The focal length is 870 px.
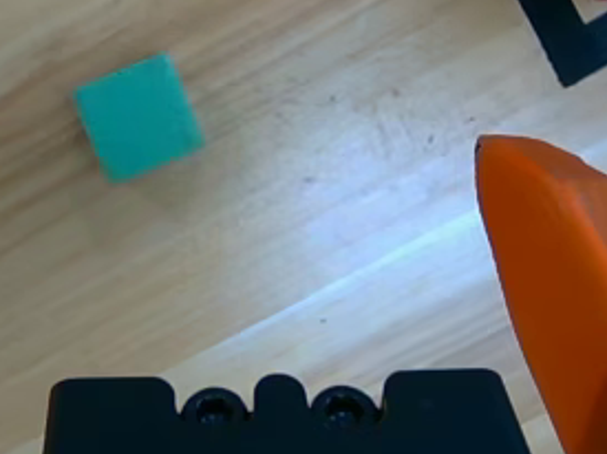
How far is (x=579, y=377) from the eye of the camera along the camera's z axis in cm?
11.5

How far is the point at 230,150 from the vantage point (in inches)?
14.75

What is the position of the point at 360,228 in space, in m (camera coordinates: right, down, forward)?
(0.024, 0.000, 0.384)

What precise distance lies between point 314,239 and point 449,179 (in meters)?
0.06

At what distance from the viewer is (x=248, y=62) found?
37.0cm

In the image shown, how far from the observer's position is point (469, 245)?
390 millimetres

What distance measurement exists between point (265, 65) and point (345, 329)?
11.9 centimetres

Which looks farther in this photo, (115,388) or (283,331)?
(283,331)

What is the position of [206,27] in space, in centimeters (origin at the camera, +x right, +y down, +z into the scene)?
(-4.2, -8.6, 36.7)

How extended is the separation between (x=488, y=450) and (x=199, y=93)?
0.31m

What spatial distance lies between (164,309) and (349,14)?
151 millimetres

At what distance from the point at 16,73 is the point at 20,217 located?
6.3 centimetres

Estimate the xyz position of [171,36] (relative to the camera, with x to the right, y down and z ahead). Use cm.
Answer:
(-5.7, -8.2, 36.6)

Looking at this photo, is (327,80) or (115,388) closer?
(115,388)

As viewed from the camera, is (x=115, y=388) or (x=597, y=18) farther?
(x=597, y=18)

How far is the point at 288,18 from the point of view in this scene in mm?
370

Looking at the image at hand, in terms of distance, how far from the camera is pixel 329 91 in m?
0.38

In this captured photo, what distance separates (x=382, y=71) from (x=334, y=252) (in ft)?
0.26

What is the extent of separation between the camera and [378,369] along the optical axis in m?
0.39

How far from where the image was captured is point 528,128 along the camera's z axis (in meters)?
0.39

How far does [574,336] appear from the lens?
11.5 centimetres
